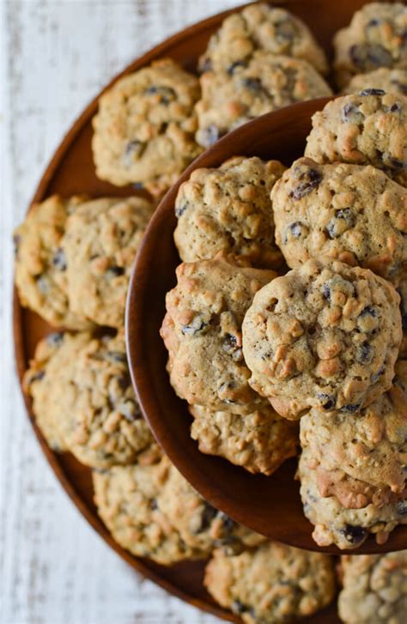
Question: Report the depth value at the cookie seen at (323, 339). (Unit: mm) Roughly is fine.
Answer: 429

Question: Where along the depth axis is the point at (103, 238), counting from the camera? (Unit: mm) Roughly is fine.
Answer: 562

Question: dist the point at (103, 238) to the cookie seen at (323, 339)? (Unit: mm) Roughly is fine.
Answer: 171

Question: camera to the point at (346, 535) distance pls
(Unit: mm) Roughly is fine.
Answer: 473

